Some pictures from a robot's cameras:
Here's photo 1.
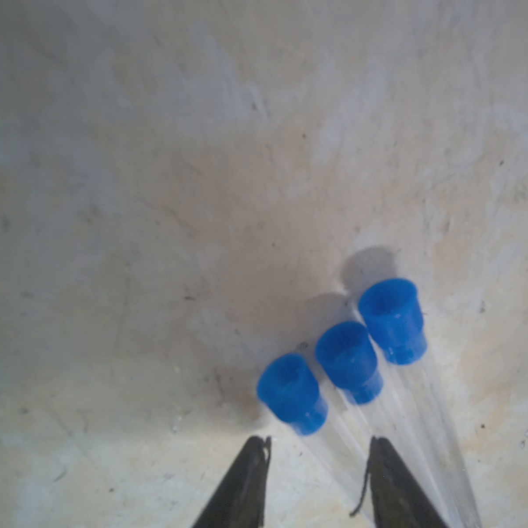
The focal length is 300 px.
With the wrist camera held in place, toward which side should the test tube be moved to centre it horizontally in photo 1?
left
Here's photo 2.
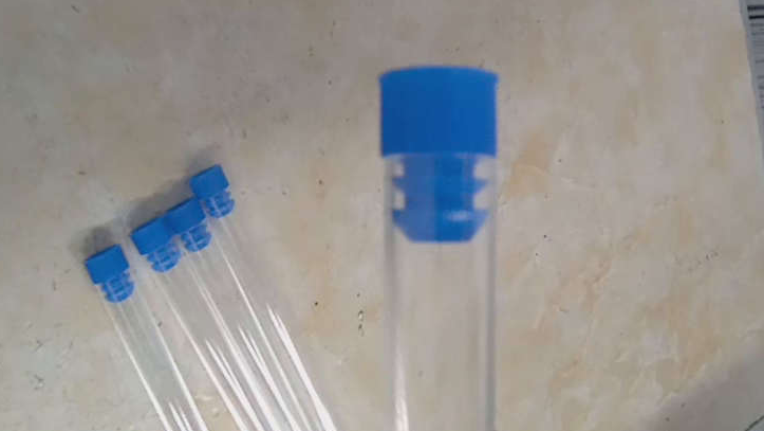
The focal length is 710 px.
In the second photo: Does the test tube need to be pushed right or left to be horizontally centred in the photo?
right
